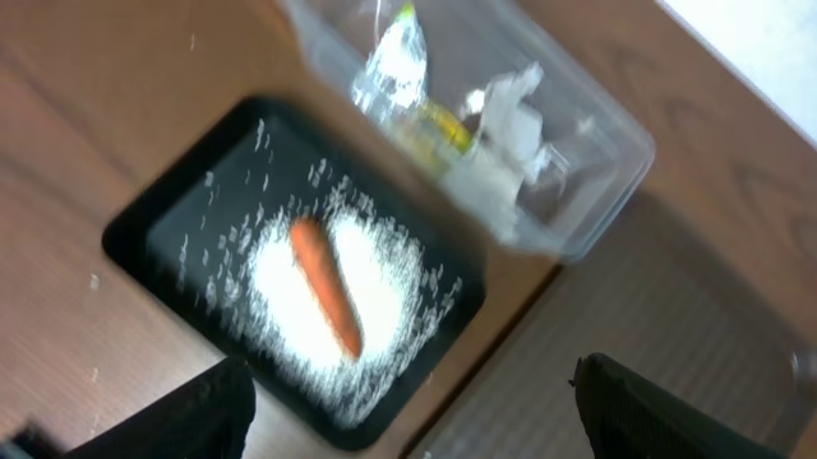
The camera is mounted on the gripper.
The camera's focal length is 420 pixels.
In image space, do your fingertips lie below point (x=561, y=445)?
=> nope
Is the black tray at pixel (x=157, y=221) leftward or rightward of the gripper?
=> left
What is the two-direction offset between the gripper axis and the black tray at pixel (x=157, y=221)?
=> 21.9 centimeters left and 7.7 centimeters down
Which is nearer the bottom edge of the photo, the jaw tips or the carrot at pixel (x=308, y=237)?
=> the jaw tips
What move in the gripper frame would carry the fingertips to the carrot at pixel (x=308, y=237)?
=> 8.7 centimeters left, 8.9 centimeters down and 24.2 centimeters forward
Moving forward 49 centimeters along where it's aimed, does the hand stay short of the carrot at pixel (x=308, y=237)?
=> nope
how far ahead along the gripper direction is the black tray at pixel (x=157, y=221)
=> 25.1 centimeters
